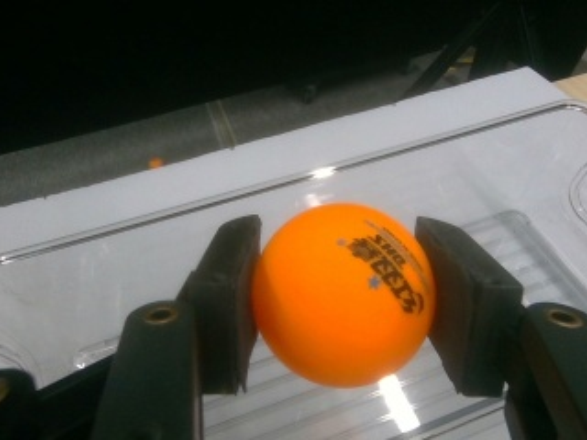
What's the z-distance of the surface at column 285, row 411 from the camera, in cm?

16.7 centimeters

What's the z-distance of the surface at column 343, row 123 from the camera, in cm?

28.6 centimeters

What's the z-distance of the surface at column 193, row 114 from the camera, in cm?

135.3 centimeters

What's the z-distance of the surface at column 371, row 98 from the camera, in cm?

138.2 centimeters

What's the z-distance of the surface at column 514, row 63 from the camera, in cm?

121.1 centimeters

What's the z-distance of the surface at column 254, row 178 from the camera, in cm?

25.8 centimeters

